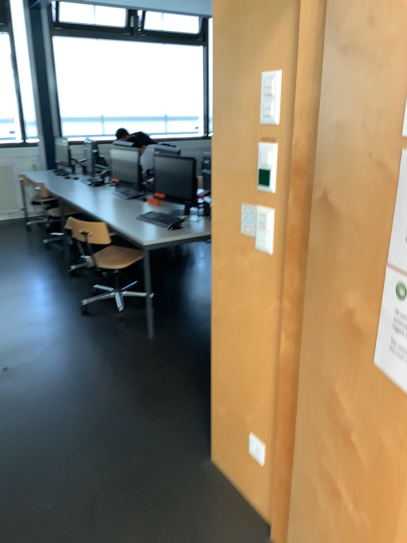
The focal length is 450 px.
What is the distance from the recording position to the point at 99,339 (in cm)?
328

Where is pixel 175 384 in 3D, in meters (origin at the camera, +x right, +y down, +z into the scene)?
(-0.16, 0.72, 2.75)

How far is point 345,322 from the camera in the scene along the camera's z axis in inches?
40.4

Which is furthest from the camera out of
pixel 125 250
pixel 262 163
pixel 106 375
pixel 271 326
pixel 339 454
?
pixel 125 250

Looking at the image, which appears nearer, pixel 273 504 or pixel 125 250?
pixel 273 504

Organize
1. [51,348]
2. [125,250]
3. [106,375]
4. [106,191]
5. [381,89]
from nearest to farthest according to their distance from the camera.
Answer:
[381,89], [106,375], [51,348], [125,250], [106,191]

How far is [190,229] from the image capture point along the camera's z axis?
11.0ft

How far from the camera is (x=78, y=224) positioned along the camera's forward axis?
11.4ft

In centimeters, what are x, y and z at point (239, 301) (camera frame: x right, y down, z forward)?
(13, 13, 162)

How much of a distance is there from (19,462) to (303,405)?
153 centimetres

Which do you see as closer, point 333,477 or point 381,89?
point 381,89

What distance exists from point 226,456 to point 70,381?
4.13ft

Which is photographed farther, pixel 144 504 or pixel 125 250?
pixel 125 250

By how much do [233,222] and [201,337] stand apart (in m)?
1.88

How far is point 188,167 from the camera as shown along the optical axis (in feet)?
11.9

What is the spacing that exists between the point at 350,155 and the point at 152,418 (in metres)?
1.90

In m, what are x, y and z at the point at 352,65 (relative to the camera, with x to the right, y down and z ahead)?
(0.30, -0.40, 0.92)

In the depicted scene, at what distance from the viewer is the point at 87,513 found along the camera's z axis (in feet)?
6.04

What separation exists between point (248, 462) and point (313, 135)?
1.23 meters

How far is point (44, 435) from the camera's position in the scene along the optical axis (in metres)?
2.30

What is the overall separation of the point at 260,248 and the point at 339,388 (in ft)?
1.81

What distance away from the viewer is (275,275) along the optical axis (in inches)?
56.7

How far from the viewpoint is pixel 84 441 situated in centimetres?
226
